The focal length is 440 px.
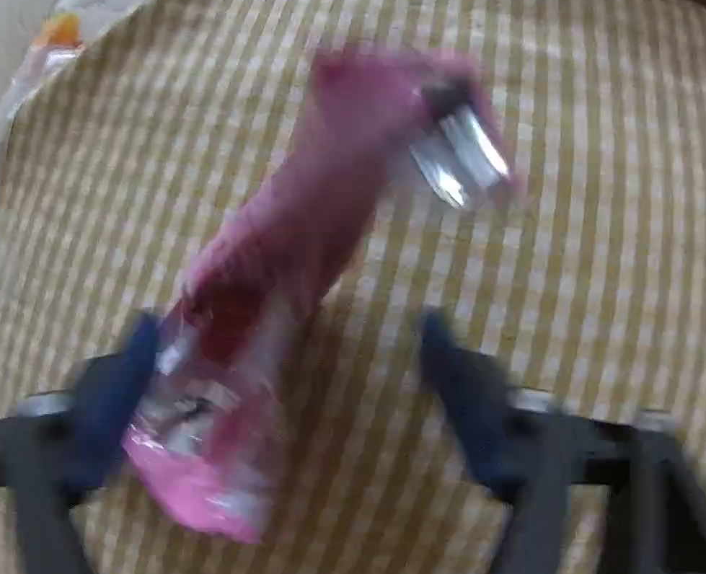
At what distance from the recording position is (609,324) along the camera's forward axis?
4.94 inches

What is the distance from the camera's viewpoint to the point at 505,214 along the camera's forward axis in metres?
0.14

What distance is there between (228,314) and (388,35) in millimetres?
120

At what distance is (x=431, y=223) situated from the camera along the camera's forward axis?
0.14 metres

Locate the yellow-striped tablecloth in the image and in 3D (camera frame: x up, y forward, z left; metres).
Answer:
(619, 217), at (0.018, 0.129, -0.090)

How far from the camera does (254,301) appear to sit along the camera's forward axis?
0.10 meters

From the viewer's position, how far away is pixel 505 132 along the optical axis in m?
0.14

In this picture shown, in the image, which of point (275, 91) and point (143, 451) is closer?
point (143, 451)

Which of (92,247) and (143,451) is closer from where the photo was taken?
(143,451)

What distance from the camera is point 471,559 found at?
121mm

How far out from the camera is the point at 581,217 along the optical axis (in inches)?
5.17

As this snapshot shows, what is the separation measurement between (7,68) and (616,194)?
0.95 metres

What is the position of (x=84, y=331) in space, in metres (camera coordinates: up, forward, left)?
(-0.021, 0.149, 0.102)

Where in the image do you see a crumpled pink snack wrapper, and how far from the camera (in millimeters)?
(294,238), 95 millimeters

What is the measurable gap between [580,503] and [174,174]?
18.4 centimetres

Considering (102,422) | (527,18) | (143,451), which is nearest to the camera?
(102,422)

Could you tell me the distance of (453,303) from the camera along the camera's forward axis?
0.13 meters

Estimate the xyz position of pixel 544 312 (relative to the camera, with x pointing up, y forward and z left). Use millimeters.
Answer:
(-10, 129, -59)

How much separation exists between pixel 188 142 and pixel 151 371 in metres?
0.10
